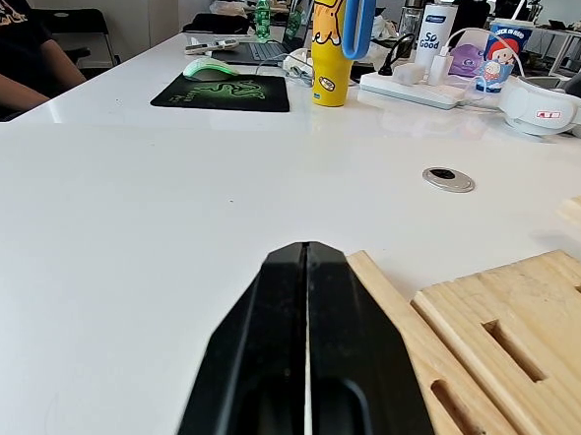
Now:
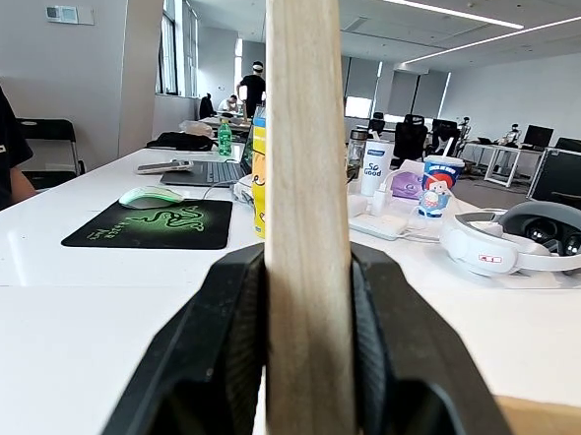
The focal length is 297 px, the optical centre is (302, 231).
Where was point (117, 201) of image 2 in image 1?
[181, 74]
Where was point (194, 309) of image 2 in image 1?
on the gripper
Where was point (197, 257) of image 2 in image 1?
[268, 116]
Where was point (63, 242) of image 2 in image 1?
[152, 103]
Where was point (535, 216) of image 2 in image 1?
out of view
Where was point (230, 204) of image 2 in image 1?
[283, 79]
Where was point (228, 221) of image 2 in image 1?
[286, 92]
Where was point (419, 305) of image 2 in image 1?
on the gripper
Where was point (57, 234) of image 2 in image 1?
[143, 99]
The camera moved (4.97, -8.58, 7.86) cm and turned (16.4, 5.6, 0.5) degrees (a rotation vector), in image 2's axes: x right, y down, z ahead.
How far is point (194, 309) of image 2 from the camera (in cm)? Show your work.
Same point in image 1: it moves with the camera, so can't triangulate
Estimated depth ≈ 6.2 cm
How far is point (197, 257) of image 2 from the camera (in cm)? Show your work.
Same point in image 1: (268, 116)
Lens distortion: small
Corrected for the turn = (268, 116) rotated by (-16.4, -5.6, -0.5) degrees = (241, 206)
Parallax in y = 206 − 257 = -51 px
Pixels from centre = 206 − 231 = -25 px
Depth = (focal length × move down − pixels from centre × move ahead) / parallax = (297 × (-8.58) − (-25) × 7.86) / (-51) = (-2548.26 − (-196.5)) / (-51) = -2351.76 / (-51) = 46.1 cm
